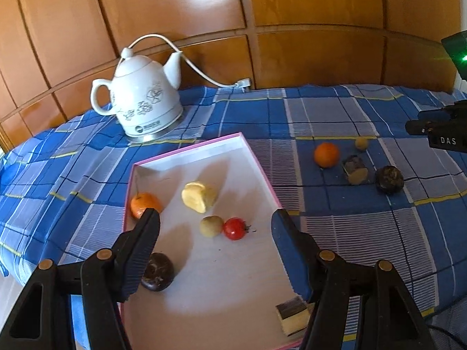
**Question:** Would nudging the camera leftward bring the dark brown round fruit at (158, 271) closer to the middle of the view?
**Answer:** yes

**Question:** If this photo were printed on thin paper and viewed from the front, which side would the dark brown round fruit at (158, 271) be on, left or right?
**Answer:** left

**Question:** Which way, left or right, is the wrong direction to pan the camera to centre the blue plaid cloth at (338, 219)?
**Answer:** left

